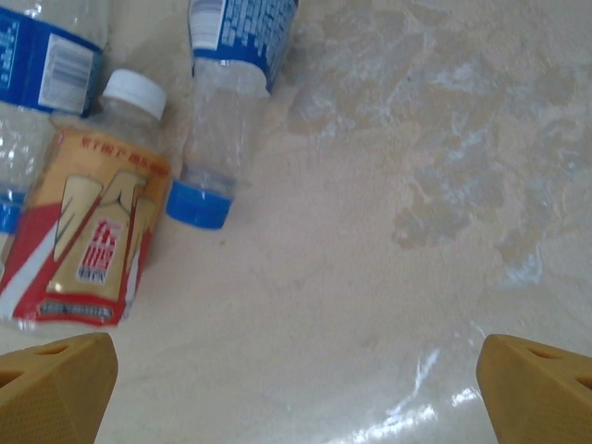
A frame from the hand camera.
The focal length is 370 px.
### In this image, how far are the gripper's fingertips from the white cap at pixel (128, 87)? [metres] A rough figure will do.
That's about 0.16 metres.

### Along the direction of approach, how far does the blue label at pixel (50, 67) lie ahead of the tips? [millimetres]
120 millimetres along the approach axis.

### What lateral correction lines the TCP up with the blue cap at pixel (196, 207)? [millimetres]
For the blue cap at pixel (196, 207): 47 millimetres to the left.

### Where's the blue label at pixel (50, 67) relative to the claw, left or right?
The answer is left.

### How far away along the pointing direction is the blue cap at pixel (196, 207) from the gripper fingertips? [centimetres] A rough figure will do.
That'd be 9 centimetres.

